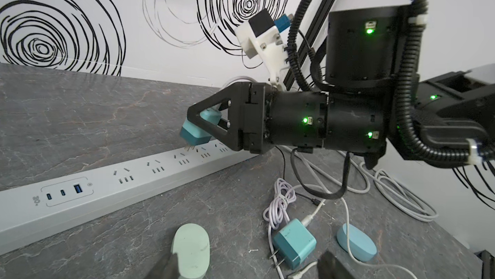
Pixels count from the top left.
> How big is the gap between the gripper tips and the teal charger at column 196, row 133?
0.194 m
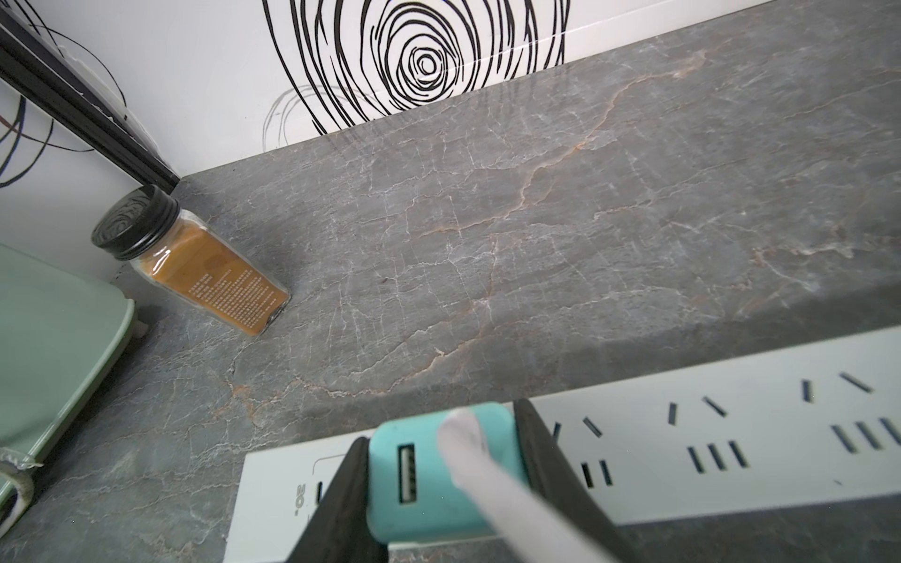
> How big is the gap between the gripper tips and the teal charger adapter at column 418, row 486?
0.025 m
